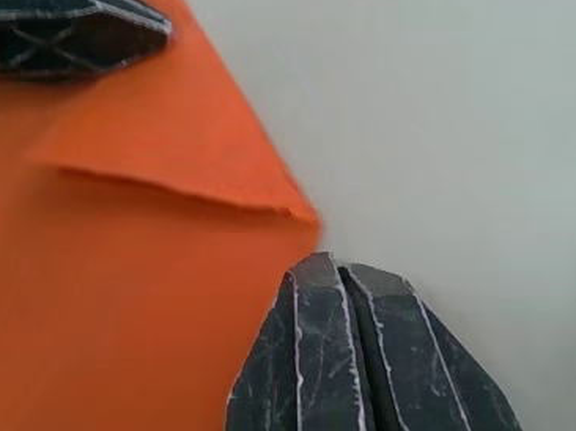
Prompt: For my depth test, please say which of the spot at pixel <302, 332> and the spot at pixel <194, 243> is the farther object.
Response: spot at pixel <194, 243>

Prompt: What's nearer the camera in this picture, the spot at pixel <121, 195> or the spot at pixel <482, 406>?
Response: spot at pixel <482, 406>

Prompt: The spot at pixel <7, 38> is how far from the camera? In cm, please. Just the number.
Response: 13.3

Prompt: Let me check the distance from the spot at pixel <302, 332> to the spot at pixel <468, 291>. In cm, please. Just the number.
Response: 4.1

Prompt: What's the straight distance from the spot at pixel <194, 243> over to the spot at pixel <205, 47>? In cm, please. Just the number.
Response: 6.1

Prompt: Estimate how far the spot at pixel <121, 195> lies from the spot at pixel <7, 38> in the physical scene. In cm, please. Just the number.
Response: 4.7

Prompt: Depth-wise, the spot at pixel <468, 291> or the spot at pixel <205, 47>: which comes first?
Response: spot at pixel <468, 291>

